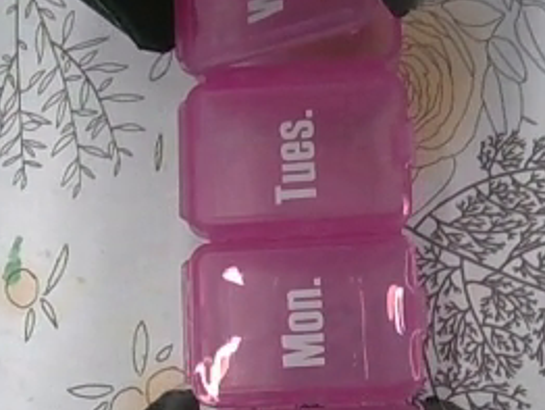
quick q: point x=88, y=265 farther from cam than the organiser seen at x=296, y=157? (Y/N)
Y
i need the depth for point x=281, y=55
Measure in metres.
Estimated at 0.143 metres.
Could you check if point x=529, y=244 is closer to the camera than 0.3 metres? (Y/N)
Y
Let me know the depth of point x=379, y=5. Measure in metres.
The camera is 0.142 metres from point x=379, y=5.
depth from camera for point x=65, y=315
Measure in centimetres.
17.8 centimetres.
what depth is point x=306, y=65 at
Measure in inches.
Looks like 5.6 inches.
